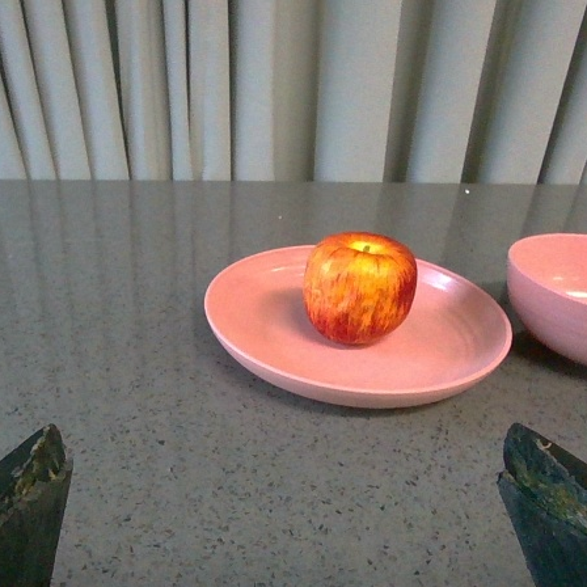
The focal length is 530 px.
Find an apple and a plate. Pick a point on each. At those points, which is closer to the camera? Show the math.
Apple: pixel (360, 275), depth ~ 30.1 cm
Plate: pixel (451, 341), depth ~ 34.2 cm
Depths: 30.1 < 34.2
Closer to the camera: apple
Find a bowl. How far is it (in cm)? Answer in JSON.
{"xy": [564, 271], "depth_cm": 38.4}
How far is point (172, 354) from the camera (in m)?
0.338
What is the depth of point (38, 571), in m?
0.088
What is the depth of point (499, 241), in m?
0.531
